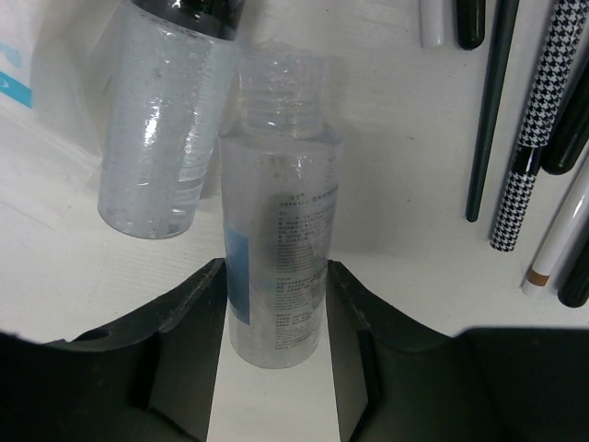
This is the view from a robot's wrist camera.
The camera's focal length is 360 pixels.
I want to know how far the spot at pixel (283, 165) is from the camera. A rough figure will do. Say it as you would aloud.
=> One hundred four millimetres.
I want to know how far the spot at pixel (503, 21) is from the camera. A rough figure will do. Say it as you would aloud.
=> One hundred fourteen millimetres.
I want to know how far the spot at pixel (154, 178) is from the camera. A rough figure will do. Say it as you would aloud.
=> One hundred sixteen millimetres.
